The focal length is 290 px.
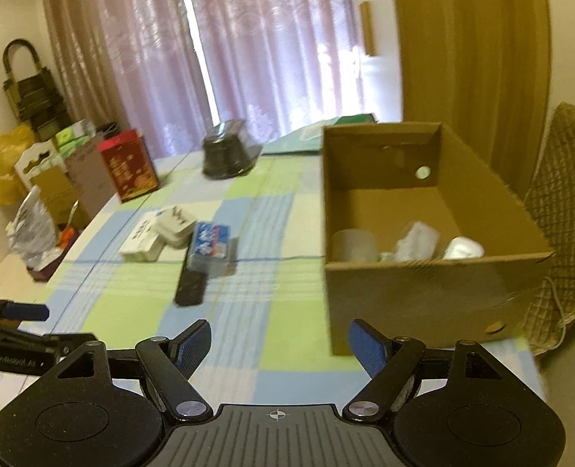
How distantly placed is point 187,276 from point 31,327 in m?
0.34

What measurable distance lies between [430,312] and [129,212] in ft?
2.06

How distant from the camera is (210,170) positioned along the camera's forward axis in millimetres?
649

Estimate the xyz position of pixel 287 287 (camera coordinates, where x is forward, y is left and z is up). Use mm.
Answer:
(374, 0, -68)

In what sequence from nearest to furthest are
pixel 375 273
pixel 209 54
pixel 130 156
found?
pixel 375 273, pixel 130 156, pixel 209 54

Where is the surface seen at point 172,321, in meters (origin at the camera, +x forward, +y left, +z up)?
(0.351, 0.149, -0.113)

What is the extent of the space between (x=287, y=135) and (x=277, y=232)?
14.73 inches

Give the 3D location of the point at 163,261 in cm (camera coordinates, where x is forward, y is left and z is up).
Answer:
(45.3, 20.2, -4.4)

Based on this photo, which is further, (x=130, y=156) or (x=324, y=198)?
(x=130, y=156)

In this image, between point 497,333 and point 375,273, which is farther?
point 497,333

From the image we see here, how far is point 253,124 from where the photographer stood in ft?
5.19

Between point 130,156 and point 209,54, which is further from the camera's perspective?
point 209,54

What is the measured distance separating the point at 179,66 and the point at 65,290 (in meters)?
1.40

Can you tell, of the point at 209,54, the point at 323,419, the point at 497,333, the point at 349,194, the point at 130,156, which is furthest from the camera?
the point at 209,54

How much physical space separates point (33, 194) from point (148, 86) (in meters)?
0.91

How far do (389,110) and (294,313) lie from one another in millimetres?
802

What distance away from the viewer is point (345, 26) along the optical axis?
3.810 ft

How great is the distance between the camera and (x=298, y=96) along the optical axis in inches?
57.56

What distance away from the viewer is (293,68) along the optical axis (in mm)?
1367

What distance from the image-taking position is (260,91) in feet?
4.83

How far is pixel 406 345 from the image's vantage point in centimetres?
8.8

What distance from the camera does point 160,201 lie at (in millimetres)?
619

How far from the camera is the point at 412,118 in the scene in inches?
27.19
